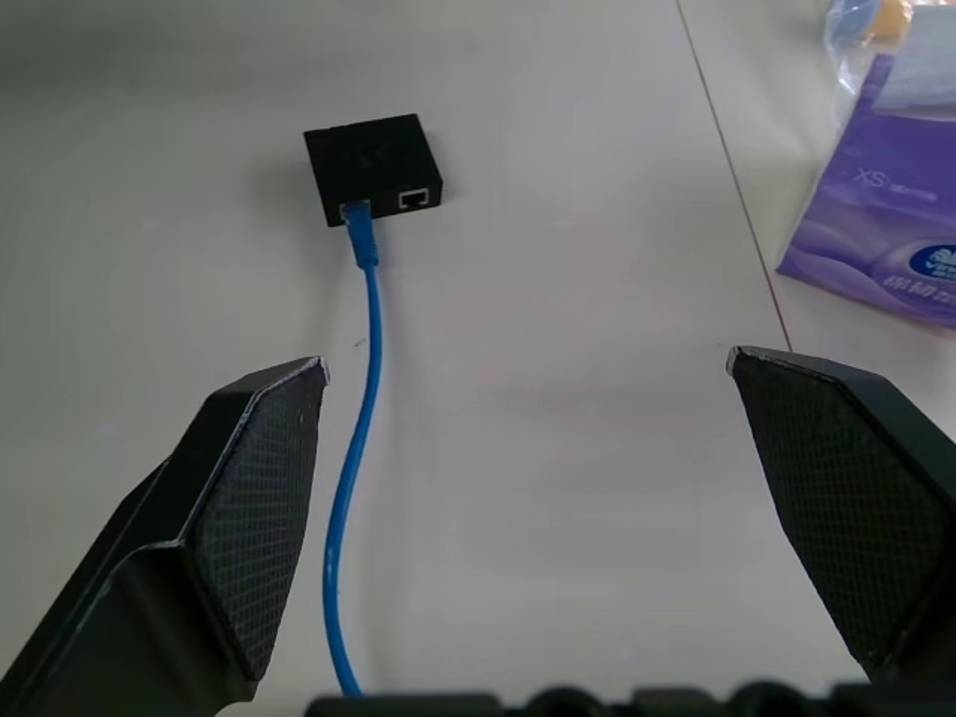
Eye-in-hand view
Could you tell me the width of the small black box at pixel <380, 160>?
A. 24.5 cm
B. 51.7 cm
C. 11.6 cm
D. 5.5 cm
D
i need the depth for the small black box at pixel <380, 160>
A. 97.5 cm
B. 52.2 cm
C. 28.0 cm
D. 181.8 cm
C
